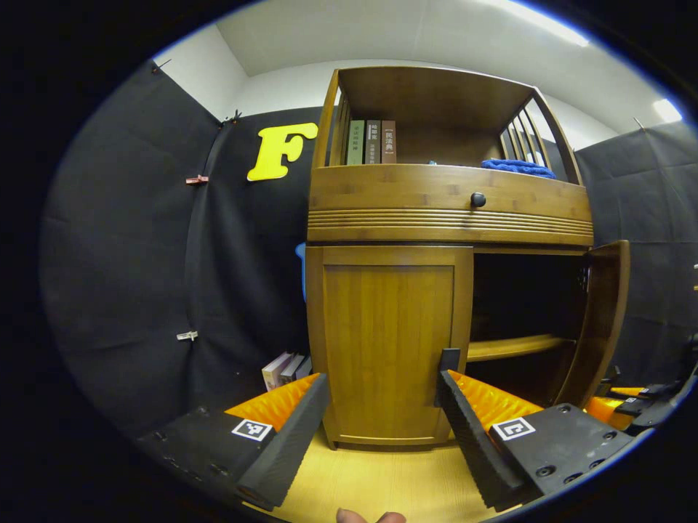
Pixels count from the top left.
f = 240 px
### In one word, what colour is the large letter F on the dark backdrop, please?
Yellow

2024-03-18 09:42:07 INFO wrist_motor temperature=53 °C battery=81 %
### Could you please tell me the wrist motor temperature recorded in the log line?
The recorded wrist motor temperature is 53 °C.

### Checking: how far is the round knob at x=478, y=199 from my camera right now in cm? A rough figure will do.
Around 32cm.

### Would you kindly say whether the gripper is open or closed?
The gripper is open.

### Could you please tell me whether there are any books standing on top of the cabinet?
Yes, there are.

